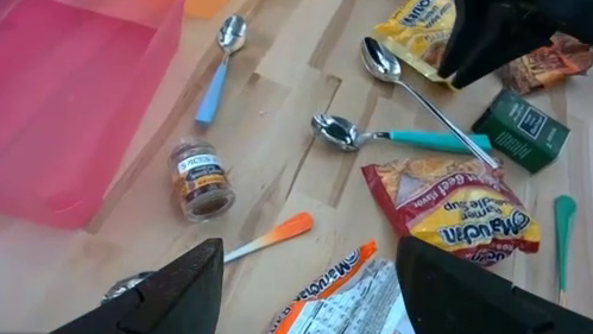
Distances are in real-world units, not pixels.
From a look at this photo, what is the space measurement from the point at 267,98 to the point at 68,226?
0.22m

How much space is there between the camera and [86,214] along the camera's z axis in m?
0.27

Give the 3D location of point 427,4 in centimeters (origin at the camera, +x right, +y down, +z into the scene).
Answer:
(15.7, -19.6, 48.2)

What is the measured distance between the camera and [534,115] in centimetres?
41.8

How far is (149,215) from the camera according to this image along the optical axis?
0.981 ft

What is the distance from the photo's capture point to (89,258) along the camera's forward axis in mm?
271

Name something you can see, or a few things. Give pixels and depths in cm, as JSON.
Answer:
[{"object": "yellow packet", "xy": [415, 27], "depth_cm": 45.2}]

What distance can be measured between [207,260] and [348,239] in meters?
0.25

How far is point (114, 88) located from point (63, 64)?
0.06 meters

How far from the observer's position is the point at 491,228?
12.20 inches

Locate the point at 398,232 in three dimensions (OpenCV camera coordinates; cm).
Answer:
(8.5, 5.5, 32.4)

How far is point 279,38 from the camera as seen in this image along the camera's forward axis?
445mm

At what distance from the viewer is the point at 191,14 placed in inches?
17.08

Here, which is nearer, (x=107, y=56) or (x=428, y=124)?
(x=107, y=56)

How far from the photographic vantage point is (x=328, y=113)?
399mm

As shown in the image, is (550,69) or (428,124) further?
(550,69)

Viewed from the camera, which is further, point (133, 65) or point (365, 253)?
point (133, 65)

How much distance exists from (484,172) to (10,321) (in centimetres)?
38.6
